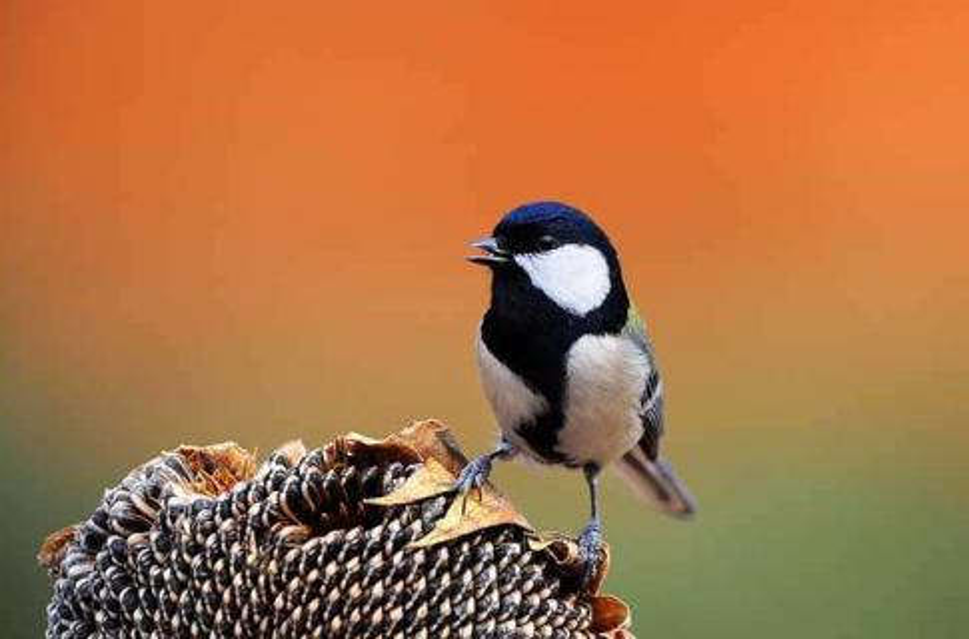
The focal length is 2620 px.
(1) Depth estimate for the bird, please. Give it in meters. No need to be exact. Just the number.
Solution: 0.65
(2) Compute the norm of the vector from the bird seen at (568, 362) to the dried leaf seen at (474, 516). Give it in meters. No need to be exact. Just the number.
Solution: 0.12
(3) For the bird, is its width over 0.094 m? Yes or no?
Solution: No.
